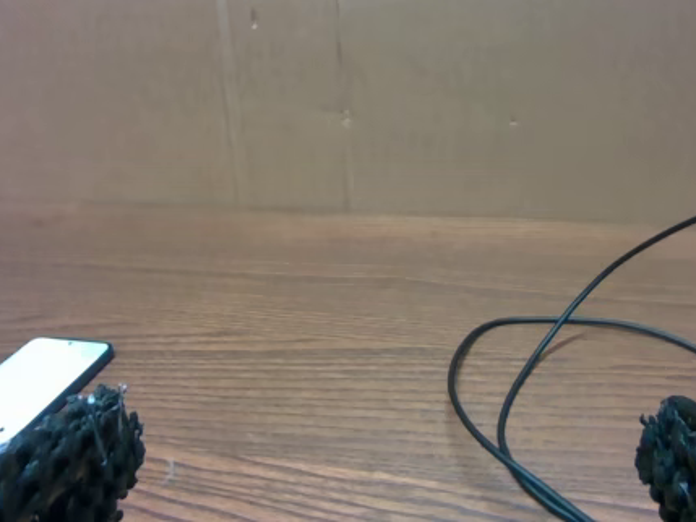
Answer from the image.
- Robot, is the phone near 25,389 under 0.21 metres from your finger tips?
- no
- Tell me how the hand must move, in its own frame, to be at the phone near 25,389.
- 0.263 metres to the left / 0.183 metres down / 0.210 metres forward
